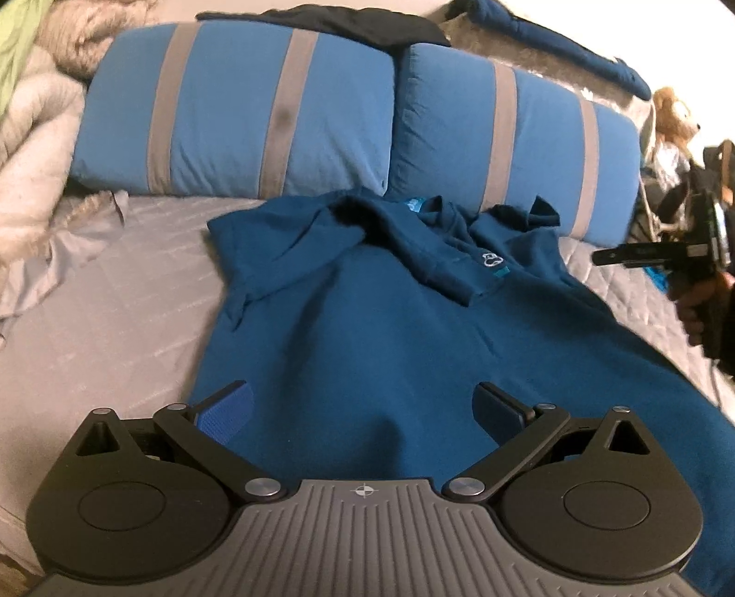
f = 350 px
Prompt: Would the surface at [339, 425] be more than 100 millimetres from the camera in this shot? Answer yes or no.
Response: yes

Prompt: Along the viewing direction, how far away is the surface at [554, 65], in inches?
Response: Looks like 20.9 inches.

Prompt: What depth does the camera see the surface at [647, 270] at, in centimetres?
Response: Close to 53.6 centimetres.

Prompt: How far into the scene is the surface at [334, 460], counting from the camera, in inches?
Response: Its depth is about 6.6 inches.

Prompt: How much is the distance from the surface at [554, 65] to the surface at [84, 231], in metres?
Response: roughly 0.894 metres

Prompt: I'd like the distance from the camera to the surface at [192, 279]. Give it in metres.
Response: That's 0.321 metres.

